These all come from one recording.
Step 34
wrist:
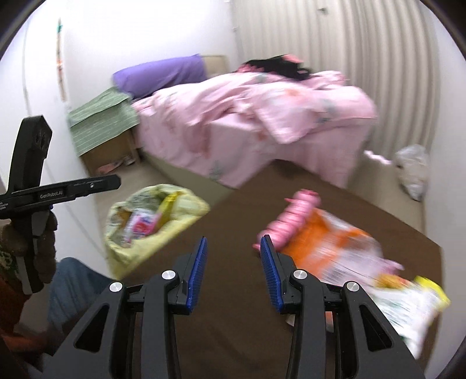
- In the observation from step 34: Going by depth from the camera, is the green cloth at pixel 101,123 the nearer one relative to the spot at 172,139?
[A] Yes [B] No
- [B] No
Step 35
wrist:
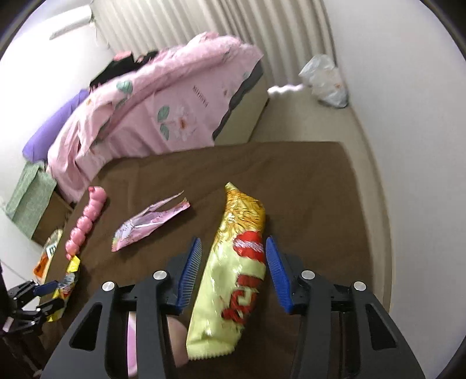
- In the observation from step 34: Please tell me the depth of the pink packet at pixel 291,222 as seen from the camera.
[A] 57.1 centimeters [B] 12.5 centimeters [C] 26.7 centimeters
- [C] 26.7 centimeters
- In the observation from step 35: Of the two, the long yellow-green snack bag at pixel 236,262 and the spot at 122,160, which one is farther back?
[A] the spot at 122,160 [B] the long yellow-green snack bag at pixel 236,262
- [A] the spot at 122,160
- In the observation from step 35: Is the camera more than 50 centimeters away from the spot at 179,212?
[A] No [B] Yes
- [A] No
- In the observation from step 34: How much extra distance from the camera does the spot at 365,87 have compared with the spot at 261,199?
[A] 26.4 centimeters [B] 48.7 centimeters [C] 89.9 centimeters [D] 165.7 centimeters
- [C] 89.9 centimeters
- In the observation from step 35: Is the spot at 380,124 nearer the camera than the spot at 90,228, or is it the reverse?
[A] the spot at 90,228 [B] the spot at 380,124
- [A] the spot at 90,228
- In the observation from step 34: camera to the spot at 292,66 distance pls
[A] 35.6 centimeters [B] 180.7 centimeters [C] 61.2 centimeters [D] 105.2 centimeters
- [C] 61.2 centimeters
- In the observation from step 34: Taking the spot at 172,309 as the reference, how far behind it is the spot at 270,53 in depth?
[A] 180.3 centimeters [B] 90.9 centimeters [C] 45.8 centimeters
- [A] 180.3 centimeters
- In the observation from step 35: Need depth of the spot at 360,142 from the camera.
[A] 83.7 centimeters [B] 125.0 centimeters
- [A] 83.7 centimeters
